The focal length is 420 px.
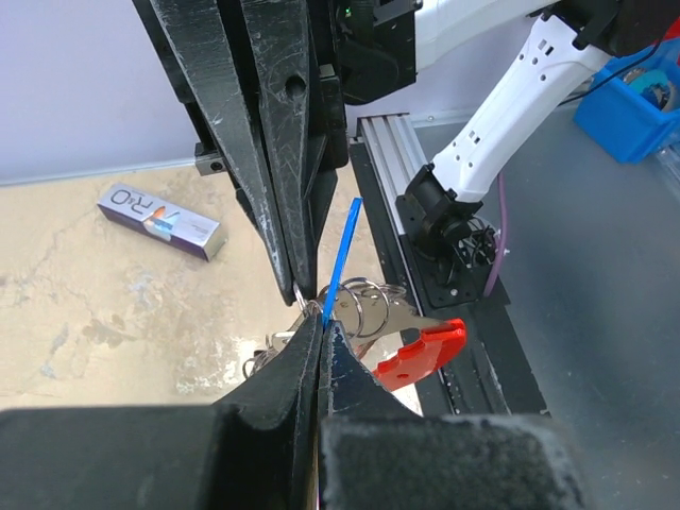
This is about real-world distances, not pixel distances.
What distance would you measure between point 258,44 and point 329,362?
111 mm

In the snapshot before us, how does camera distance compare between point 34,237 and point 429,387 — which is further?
point 34,237

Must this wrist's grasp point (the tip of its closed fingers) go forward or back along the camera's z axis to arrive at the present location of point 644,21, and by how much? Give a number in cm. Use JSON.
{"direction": "forward", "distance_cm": 18.9}

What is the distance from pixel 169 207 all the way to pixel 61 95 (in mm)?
245

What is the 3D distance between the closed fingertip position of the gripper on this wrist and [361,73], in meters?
0.185

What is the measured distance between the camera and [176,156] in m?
0.750

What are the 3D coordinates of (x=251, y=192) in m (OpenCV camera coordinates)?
(-0.035, -0.024, 0.154)

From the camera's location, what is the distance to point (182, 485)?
1.20 inches

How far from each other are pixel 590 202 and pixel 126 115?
2.550 feet

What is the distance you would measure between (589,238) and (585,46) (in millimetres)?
372

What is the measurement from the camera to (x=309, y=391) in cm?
8.5

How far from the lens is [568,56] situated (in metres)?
0.367

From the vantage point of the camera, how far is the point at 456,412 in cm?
50.7

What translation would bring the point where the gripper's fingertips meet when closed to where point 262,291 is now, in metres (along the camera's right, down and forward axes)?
(-0.110, 0.023, 0.437)

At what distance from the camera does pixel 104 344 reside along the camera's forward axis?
0.537 meters

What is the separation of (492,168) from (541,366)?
0.267 m

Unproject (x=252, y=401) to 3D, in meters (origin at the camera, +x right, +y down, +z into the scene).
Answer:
(-0.018, 0.027, 0.078)

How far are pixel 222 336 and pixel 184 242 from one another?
148 mm

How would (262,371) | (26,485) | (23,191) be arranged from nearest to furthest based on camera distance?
(26,485)
(262,371)
(23,191)

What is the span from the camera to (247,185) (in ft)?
0.504

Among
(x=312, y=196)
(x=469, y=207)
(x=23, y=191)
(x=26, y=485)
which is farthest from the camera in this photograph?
(x=23, y=191)

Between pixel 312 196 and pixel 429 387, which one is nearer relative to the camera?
pixel 312 196

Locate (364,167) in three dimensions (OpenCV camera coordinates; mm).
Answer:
(32, -158, 721)

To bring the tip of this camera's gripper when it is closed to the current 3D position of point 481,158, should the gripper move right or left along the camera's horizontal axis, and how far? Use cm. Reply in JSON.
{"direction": "right", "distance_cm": 15.6}

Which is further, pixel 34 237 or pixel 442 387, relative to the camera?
pixel 34 237

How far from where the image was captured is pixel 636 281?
607mm

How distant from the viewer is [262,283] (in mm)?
593
